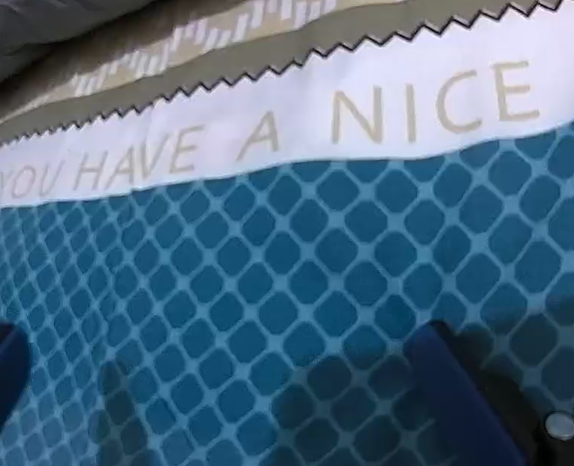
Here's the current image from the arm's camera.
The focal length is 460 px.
farthest of the surface at (128, 363) and the surface at (40, 35):
the surface at (40, 35)
depth reading for the surface at (395, 62):
6in
depth reading for the surface at (315, 56):
6in
real distance the surface at (131, 34) to the surface at (40, 35):
2in
